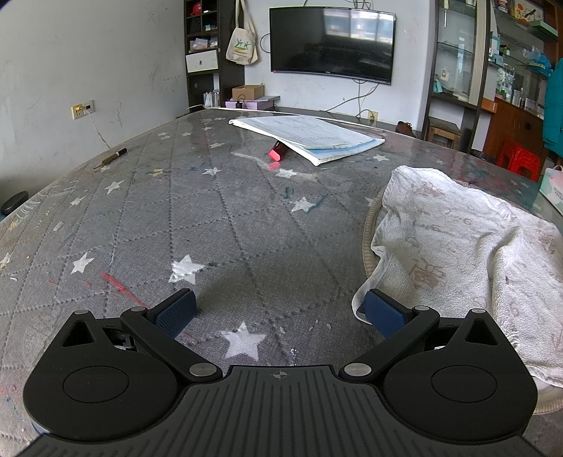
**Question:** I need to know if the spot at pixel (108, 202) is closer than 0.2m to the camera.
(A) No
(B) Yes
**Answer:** A

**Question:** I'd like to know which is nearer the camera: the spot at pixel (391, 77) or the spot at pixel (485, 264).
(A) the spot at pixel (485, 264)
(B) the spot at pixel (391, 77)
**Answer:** A

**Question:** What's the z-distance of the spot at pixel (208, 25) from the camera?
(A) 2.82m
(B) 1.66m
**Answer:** B

